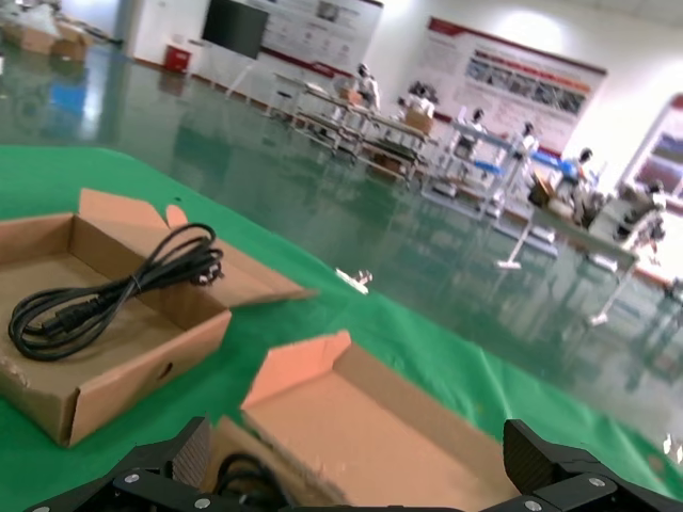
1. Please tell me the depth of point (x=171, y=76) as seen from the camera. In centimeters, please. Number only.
594.4
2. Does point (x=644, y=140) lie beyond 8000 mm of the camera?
No
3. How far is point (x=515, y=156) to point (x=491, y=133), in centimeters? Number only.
52.6
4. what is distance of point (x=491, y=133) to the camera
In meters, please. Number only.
4.952
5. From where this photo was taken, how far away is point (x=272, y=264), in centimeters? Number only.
68.4
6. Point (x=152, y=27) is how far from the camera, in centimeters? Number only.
563.5
